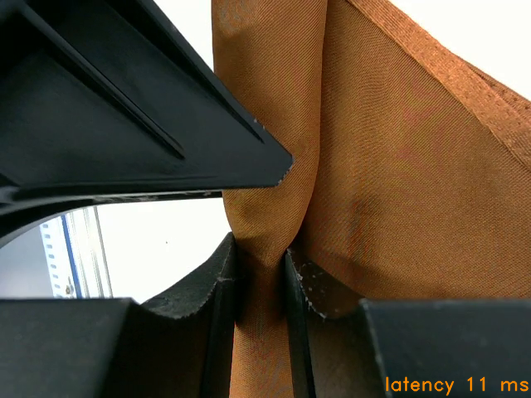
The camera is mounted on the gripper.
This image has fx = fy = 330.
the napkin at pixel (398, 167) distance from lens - 11.3 centimetres
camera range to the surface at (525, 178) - 9.2 centimetres
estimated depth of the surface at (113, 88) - 8.2 centimetres
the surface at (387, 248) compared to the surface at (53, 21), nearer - the surface at (53, 21)
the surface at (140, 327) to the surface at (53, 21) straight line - 8.1 centimetres
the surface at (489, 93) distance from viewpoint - 9.6 centimetres
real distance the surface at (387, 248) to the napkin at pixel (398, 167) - 2.9 centimetres
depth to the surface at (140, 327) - 3.6 centimetres
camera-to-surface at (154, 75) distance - 8.8 centimetres
